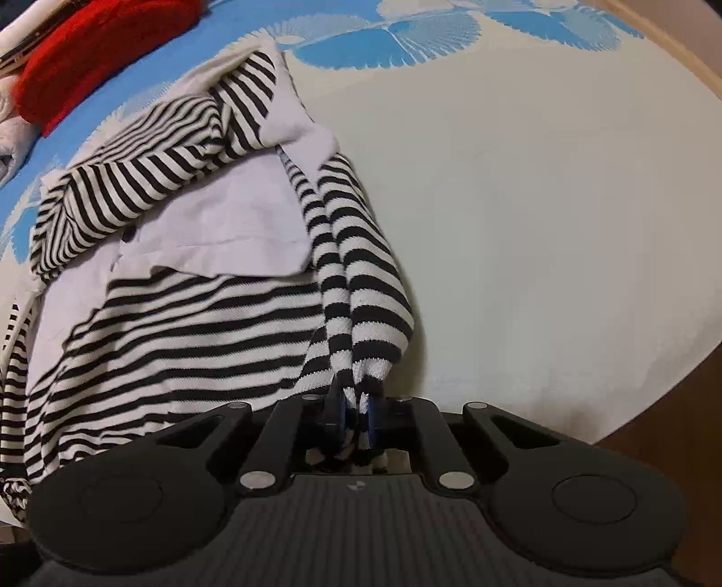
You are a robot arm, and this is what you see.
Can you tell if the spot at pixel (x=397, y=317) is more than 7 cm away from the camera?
yes
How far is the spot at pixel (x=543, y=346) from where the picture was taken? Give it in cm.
19.8 cm
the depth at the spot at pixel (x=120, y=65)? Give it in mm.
560 mm
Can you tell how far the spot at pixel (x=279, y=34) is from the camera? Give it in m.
0.432 m
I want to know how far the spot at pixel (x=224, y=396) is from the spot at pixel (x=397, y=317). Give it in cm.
13.9 cm
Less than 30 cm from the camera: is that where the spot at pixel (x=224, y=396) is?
yes
